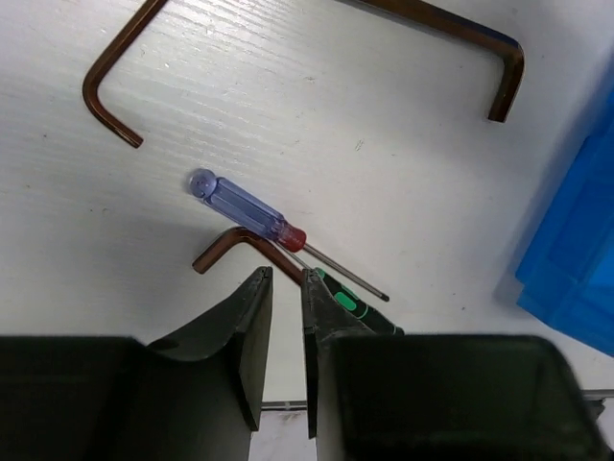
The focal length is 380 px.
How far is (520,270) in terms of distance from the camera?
0.313 meters

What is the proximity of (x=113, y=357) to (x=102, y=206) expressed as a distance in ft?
0.581

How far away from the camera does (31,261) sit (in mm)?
187

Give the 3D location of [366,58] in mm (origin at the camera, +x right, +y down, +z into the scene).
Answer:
(36, -95, 202)

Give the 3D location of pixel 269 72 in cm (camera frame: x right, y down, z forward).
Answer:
(-1.5, -8.1, 18.8)

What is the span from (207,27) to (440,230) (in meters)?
0.201

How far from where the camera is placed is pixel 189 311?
0.231 meters

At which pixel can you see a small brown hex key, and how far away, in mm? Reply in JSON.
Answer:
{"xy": [223, 246], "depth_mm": 215}

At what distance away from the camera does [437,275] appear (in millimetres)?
294

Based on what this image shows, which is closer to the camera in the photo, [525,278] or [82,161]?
[82,161]

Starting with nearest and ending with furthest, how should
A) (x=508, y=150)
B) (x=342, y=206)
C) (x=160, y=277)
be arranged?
(x=160, y=277), (x=342, y=206), (x=508, y=150)

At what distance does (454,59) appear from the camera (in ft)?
0.723

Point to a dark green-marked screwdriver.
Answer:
(364, 313)

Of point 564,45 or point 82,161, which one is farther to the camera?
point 564,45

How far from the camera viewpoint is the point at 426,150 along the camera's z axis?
241 mm

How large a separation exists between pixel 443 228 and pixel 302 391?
0.544 ft

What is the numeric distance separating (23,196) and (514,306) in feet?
1.254

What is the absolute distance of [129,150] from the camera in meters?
0.182

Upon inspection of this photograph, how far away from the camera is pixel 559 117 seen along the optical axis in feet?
0.883

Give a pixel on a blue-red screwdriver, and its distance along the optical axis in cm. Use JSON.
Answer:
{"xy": [245, 207], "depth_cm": 20.6}
